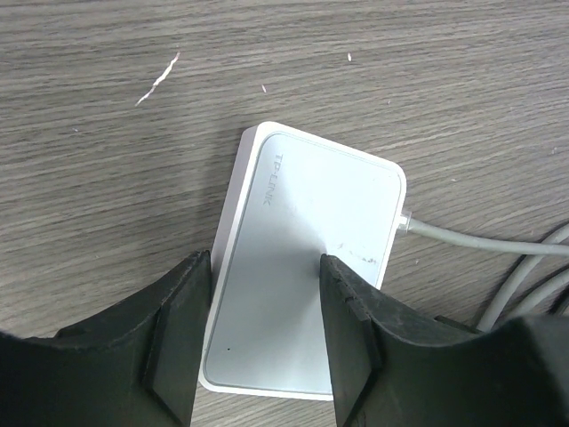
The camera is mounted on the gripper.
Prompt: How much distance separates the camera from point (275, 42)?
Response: approx. 16 centimeters

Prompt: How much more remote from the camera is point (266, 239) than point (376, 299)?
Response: approx. 5 centimeters

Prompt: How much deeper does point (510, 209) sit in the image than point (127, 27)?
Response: approx. 8 centimeters

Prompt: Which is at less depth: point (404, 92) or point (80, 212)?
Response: point (80, 212)

